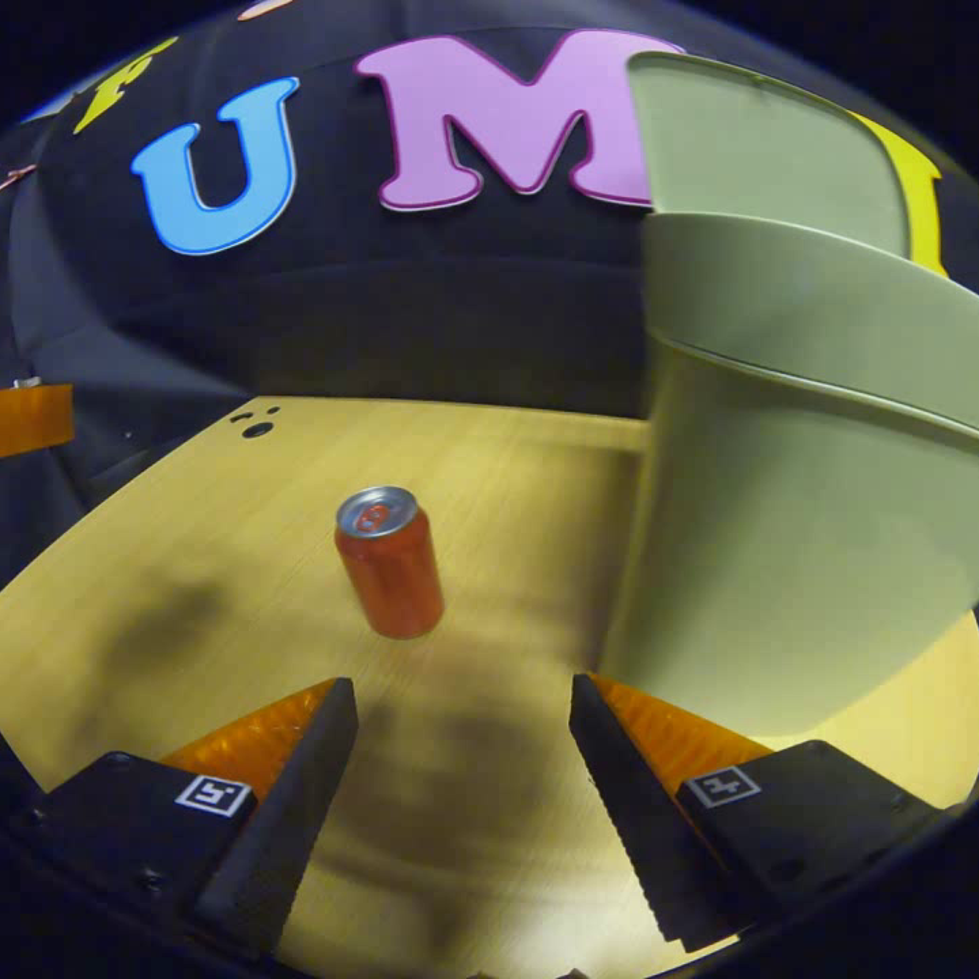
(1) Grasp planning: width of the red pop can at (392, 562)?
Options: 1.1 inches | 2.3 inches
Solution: 2.3 inches
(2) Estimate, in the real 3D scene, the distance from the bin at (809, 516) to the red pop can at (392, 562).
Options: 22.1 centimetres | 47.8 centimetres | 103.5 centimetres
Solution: 22.1 centimetres
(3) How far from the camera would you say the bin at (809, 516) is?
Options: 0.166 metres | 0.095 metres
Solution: 0.095 metres
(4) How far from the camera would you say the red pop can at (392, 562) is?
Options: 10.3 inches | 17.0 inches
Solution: 10.3 inches
